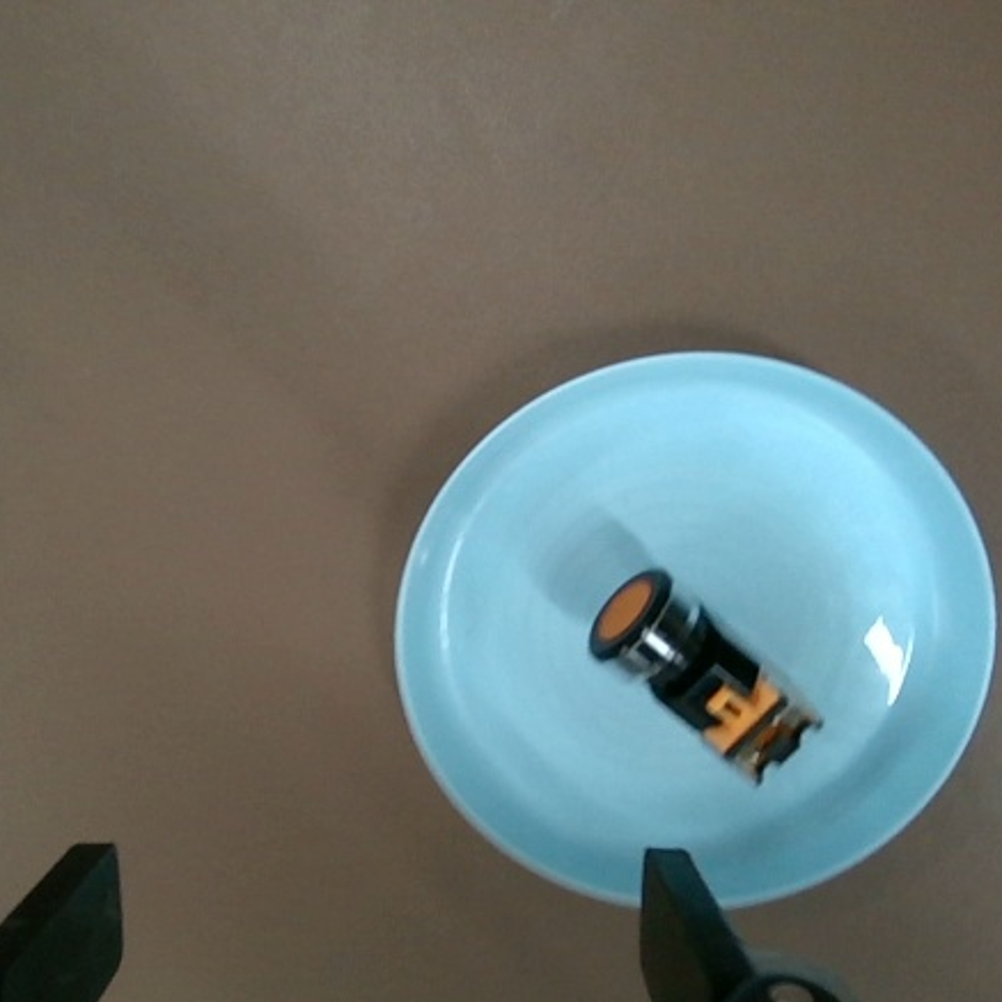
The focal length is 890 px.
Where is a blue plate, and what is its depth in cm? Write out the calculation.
Pixel: (746, 475)
Endpoints: (397, 629), (993, 629)
Size in pixels = 993 - 397 = 596 px
Real size ≈ 18.8 cm
Depth = focal length * real size / size in pixels = 890 * 18.8 / 596 = 28.1 cm
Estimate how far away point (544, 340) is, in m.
0.288
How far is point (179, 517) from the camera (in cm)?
31.6
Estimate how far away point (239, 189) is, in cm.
28.9
